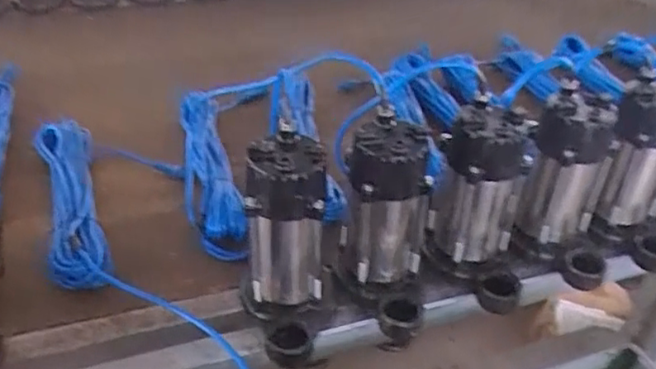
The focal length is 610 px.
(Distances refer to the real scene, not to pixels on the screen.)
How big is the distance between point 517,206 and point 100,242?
1.824 feet

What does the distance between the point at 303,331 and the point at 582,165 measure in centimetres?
40.1

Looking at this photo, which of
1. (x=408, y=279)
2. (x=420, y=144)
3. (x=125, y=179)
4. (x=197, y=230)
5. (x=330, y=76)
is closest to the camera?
(x=420, y=144)

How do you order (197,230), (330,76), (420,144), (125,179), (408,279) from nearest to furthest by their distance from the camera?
(420,144) < (408,279) < (197,230) < (125,179) < (330,76)

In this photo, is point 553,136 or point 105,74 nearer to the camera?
point 553,136

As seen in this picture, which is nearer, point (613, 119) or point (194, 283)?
point (613, 119)

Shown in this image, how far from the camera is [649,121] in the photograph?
30.95 inches

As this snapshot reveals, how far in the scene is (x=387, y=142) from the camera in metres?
0.70

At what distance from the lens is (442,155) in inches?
30.37

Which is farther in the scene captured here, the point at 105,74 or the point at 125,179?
the point at 105,74

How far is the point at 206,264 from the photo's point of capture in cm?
84.5

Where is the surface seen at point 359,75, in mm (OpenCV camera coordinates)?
(62, -211, 1181)

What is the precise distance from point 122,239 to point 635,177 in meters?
0.74

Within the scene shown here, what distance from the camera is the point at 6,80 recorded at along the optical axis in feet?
4.21

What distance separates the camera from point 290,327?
722 mm

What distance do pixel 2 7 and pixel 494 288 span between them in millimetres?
1148

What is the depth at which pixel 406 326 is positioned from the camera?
72.8 centimetres

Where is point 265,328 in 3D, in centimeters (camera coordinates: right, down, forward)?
(-7.6, 17.5, 74.3)

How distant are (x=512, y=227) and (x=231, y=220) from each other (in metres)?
0.39

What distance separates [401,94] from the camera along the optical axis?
1053 mm

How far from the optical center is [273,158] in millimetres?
652

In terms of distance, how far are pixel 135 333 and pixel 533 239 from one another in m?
0.53

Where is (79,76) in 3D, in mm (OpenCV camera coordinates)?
(-509, -221, 1247)
